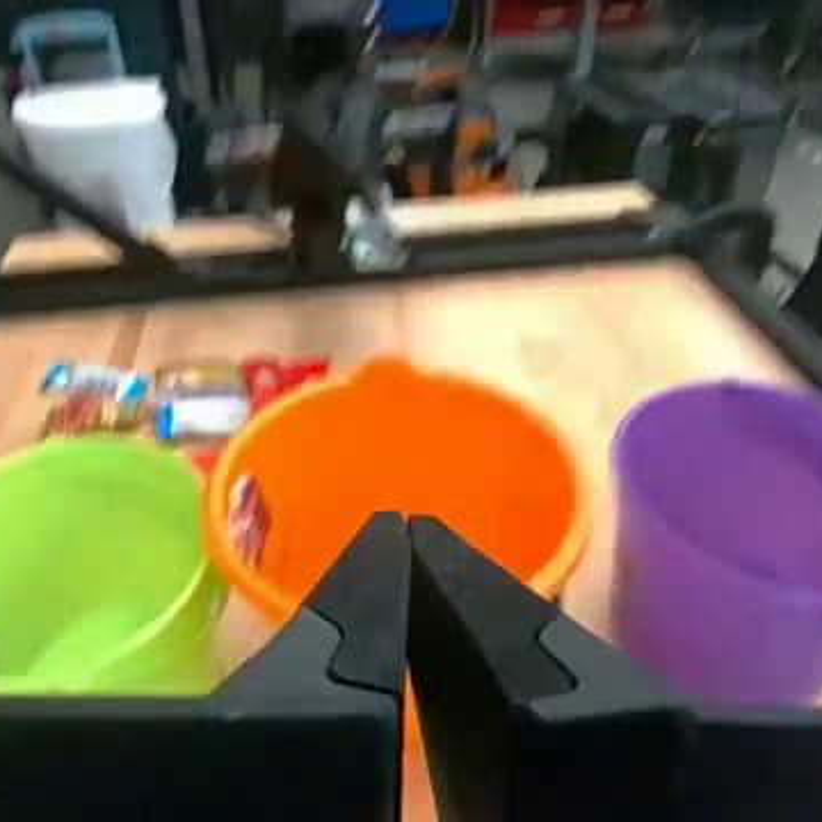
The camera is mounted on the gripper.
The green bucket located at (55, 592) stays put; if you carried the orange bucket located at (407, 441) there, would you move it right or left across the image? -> Left.
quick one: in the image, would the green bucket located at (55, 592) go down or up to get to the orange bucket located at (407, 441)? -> Up.
